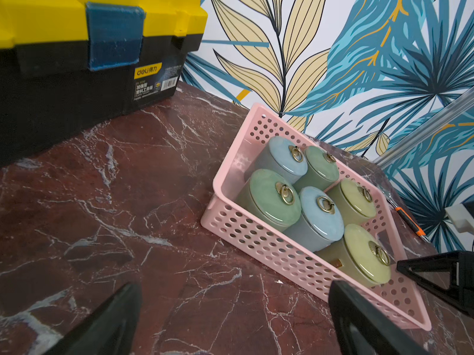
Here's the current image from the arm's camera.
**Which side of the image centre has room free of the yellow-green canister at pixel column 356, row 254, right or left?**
left

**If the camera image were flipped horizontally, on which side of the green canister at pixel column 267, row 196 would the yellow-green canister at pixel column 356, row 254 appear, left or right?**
left

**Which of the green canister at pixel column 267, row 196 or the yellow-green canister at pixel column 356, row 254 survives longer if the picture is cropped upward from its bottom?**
the green canister

